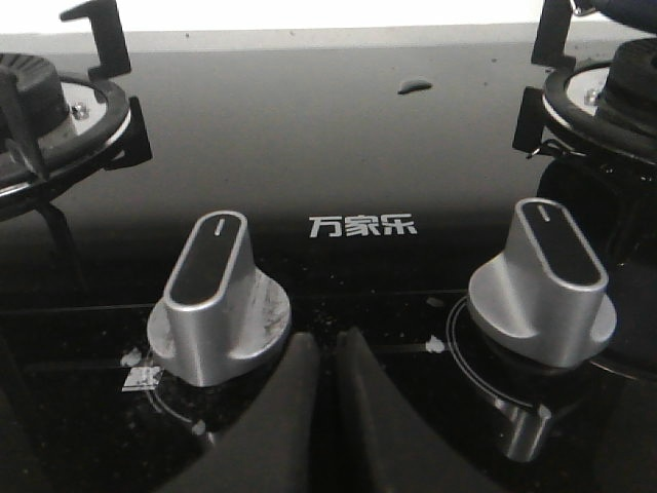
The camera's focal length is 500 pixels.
Of point column 25, row 119 and point column 493, row 438, the more distant from the viewpoint is point column 25, row 119.
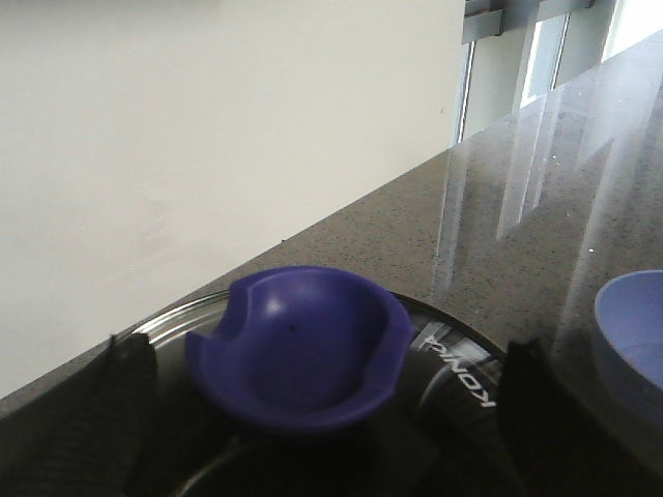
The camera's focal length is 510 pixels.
Of point column 3, row 429 and point column 249, row 329, the more distant from the viewpoint is point column 249, row 329.
